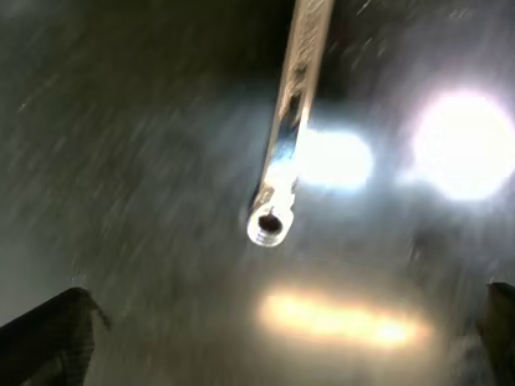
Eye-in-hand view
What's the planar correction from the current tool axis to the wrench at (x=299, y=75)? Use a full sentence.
The sideways and vertical offset from the gripper's axis to the wrench at (x=299, y=75) is 0.003 m to the right and 0.035 m up.

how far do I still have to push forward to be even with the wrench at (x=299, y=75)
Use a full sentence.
The gripper's remaining advance to be level with the wrench at (x=299, y=75) is 0.085 m.

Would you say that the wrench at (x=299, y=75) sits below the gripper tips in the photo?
No.

